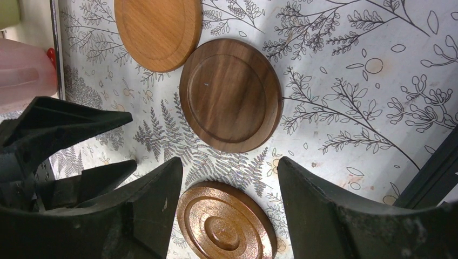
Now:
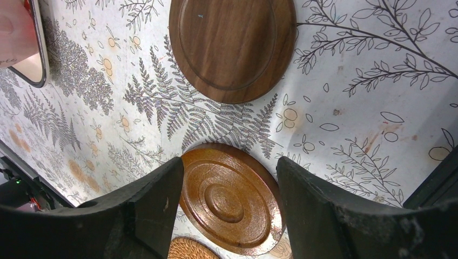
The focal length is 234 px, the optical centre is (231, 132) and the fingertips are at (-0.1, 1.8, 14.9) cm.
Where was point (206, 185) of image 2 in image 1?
[206, 217]
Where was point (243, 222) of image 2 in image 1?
[238, 250]
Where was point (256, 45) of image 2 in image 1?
[251, 110]
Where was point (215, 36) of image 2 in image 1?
[217, 100]
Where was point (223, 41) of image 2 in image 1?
[224, 104]
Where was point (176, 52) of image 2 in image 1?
[185, 108]
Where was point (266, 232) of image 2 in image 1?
[258, 258]
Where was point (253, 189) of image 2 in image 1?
[247, 222]
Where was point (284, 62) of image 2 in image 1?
[273, 125]
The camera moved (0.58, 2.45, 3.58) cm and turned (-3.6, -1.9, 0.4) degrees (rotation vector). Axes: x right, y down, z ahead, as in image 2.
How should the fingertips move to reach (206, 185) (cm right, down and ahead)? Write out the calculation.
Match in image 1: (206, 217)
Lens distortion: small
Corrected for the turn = (206, 217) rotated by (3.6, 1.9, -0.4) degrees = (215, 201)
Parallax in y = 201 - 185 = 16 px
Pixels from centre = 201 - 132 = 69 px
Depth = (focal length * move down - pixels from centre * move ahead) / parallax = (234 * 2.45 - 69 * 3.58) / 16 = (573.3 - 247.02) / 16 = 326.28 / 16 = 20.4 cm
Right of the camera = (x - centre x) * depth / focal length = (206 - 231) * 20.4 / 234 = -2.2 cm
Down from the camera = (y - centre y) * depth / focal length = (185 - 132) * 20.4 / 234 = 4.6 cm
From the fingertips = (right, down, depth) - fingertips = (-2.2, 4.6, 20.4) - (-0.1, 1.8, 14.9) = (-2.1, 2.8, 5.5) cm
Would the fingertips close on that exact spot? no
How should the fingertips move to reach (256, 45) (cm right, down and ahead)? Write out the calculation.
Match in image 1: (251, 110)
Lens distortion: small
Corrected for the turn = (251, 110) rotated by (3.6, 1.9, -0.4) degrees = (259, 95)
Parallax in y = 95 - 45 = 50 px
Pixels from centre = 95 - 132 = -37 px
Depth = (focal length * move down - pixels from centre * move ahead) / parallax = (234 * 2.45 - (-37) * 3.58) / 50 = (573.3 - (-132.46)) / 50 = 705.76 / 50 = 14.1 cm
Right of the camera = (x - centre x) * depth / focal length = (256 - 231) * 14.1 / 234 = 1.5 cm
Down from the camera = (y - centre y) * depth / focal length = (45 - 132) * 14.1 / 234 = -5.2 cm
From the fingertips = (right, down, depth) - fingertips = (1.5, -5.2, 14.1) - (-0.1, 1.8, 14.9) = (1.6, -7.0, -0.8) cm
Would the fingertips close on that exact spot? no
